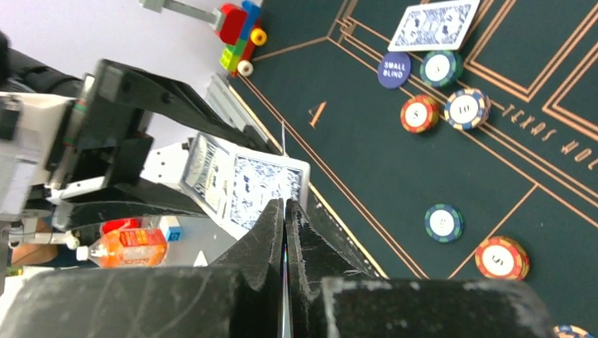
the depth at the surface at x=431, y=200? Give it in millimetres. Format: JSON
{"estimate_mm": 408}

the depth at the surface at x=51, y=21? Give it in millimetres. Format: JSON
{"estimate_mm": 574}

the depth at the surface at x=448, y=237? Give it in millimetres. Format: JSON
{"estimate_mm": 384}

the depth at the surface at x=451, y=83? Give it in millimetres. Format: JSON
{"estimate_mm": 393}

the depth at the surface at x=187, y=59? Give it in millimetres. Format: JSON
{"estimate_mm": 737}

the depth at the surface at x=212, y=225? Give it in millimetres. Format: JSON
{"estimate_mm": 767}

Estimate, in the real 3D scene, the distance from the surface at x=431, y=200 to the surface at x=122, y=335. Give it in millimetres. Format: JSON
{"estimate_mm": 412}

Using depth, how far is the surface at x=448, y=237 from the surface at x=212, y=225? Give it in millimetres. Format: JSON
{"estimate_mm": 517}

